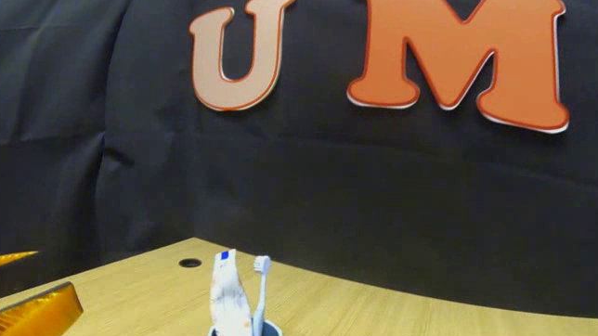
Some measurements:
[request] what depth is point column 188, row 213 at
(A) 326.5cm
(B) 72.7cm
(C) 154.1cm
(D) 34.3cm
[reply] B
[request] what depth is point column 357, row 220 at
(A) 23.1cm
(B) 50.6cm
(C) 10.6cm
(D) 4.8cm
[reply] B
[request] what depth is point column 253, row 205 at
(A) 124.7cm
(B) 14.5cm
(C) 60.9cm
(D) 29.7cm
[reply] C
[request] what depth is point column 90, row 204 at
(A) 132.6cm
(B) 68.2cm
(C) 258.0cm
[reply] B
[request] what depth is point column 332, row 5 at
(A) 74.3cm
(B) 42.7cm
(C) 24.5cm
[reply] B
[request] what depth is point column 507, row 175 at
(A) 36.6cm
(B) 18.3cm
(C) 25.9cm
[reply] A
